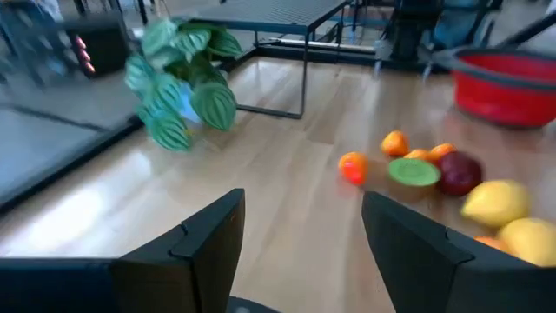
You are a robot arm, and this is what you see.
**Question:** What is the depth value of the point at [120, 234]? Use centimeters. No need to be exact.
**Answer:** About 26 cm.

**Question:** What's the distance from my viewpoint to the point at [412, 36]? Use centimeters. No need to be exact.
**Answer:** Approximately 62 cm.

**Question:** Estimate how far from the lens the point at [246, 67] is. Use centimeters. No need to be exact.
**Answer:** 67 cm, roughly.

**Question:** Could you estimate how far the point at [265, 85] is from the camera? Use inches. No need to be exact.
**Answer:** Its depth is about 23 in.

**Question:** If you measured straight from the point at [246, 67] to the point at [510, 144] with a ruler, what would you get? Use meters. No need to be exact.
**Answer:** roughly 0.53 m

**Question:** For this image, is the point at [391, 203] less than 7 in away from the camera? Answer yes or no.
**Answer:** Yes.

